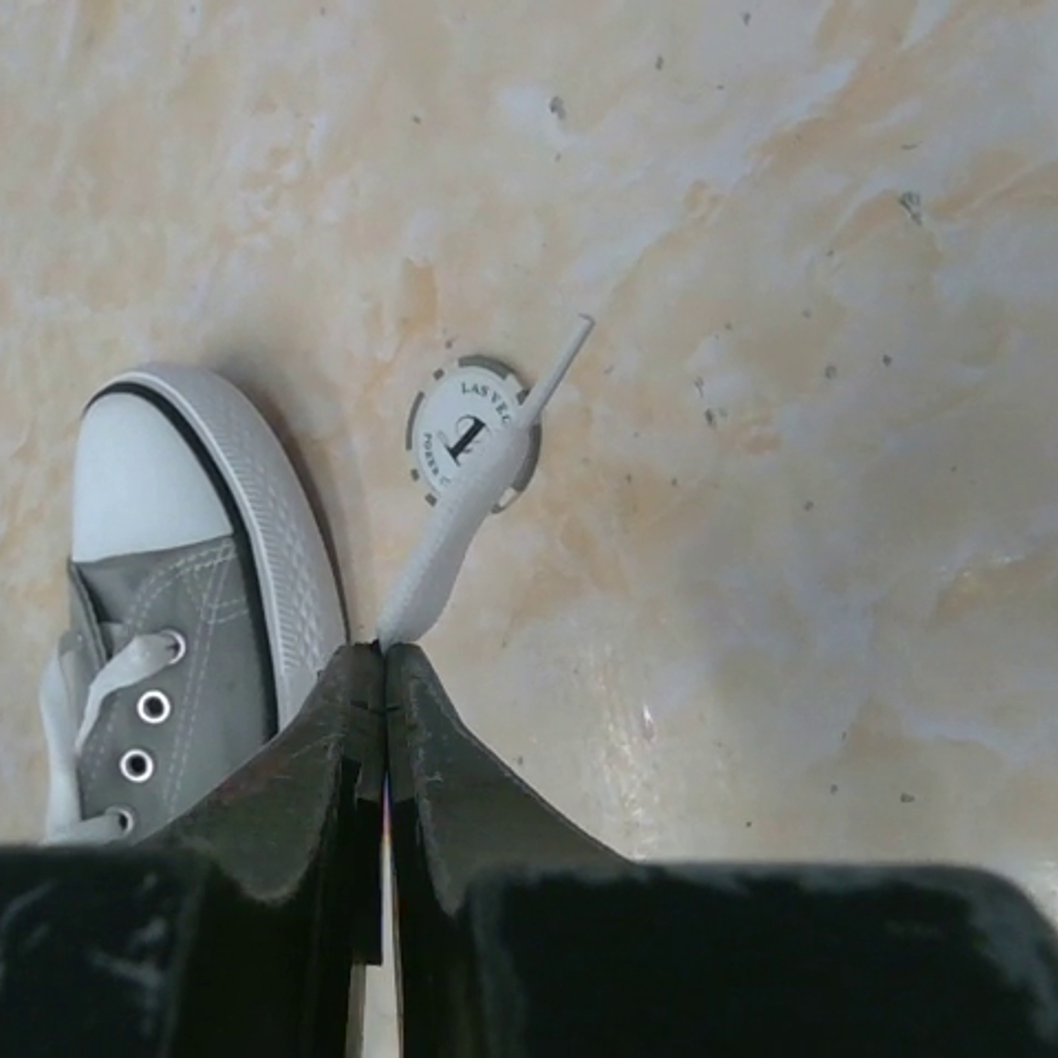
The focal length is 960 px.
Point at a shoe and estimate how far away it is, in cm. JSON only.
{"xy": [203, 638], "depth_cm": 25.2}
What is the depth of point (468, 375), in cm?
23.5
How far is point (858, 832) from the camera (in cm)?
17.9
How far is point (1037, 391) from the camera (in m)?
0.16
